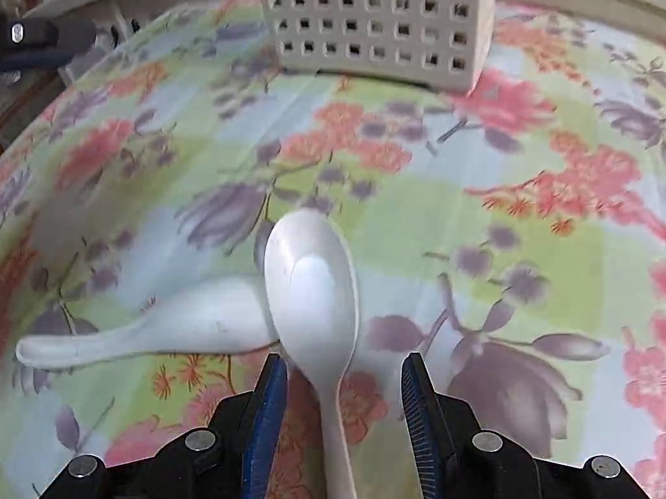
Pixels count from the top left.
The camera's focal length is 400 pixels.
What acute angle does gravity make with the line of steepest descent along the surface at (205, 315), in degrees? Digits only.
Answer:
70
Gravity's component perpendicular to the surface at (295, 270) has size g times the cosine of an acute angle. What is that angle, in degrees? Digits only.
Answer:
24
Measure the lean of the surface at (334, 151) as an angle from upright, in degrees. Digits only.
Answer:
90
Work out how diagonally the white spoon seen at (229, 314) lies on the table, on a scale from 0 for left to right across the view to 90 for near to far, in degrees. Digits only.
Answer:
6
